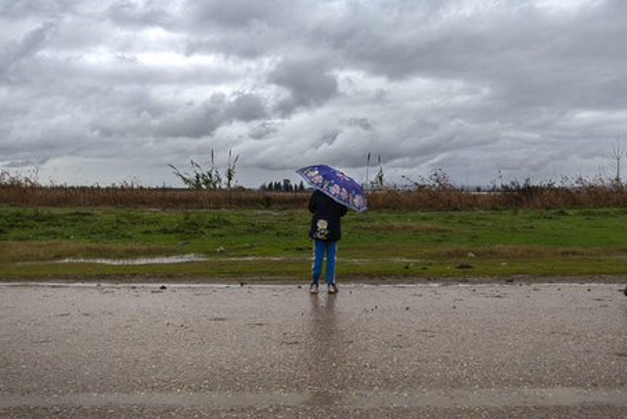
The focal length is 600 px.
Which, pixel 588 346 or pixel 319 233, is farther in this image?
pixel 319 233

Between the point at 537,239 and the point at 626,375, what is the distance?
1589 cm

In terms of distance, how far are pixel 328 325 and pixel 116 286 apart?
5182mm

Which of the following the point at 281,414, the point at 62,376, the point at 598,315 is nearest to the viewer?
the point at 281,414

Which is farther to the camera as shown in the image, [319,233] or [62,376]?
[319,233]

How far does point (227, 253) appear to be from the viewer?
1766 centimetres

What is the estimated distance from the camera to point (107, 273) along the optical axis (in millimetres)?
13109

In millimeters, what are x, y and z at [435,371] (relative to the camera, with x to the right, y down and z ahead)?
(1109, 1470, 5475)

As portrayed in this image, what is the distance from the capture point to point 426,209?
32.3m

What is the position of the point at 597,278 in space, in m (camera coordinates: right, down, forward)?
(5.58, 1.36, 11.64)

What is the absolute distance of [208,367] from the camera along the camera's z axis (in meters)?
5.70

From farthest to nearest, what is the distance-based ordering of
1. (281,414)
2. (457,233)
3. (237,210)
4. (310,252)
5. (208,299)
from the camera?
1. (237,210)
2. (457,233)
3. (310,252)
4. (208,299)
5. (281,414)

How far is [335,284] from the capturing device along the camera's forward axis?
10.8 m

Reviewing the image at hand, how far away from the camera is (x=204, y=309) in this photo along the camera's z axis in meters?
8.64

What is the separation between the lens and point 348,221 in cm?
2480

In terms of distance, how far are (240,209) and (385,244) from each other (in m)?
14.6

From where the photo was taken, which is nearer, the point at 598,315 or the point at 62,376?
the point at 62,376

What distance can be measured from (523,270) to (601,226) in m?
13.0

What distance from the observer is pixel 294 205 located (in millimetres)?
35999

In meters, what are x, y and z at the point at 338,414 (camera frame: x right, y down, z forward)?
(0.19, 1.51, 4.50)

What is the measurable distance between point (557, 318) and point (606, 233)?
53.3 ft

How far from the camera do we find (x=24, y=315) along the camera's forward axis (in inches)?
323

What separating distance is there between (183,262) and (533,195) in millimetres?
25750
